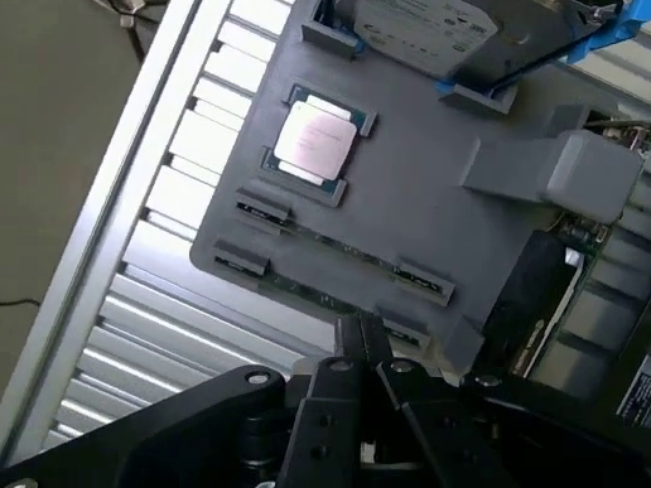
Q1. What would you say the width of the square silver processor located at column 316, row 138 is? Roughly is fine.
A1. 4 cm

